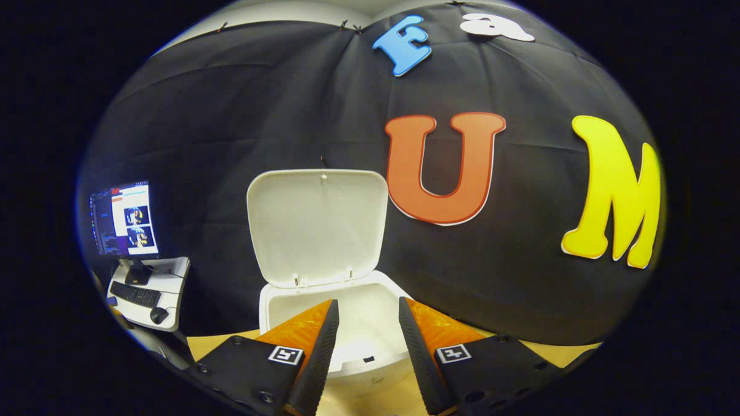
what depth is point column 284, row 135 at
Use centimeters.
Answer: Approx. 58.0 cm
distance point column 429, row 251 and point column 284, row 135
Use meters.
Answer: Approx. 0.607 m
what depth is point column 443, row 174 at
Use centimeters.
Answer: Approx. 40.6 cm
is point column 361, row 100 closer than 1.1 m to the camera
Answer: Yes
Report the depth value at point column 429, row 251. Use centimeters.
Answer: Approx. 44.4 cm
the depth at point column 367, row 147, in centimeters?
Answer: Approx. 55.8 cm
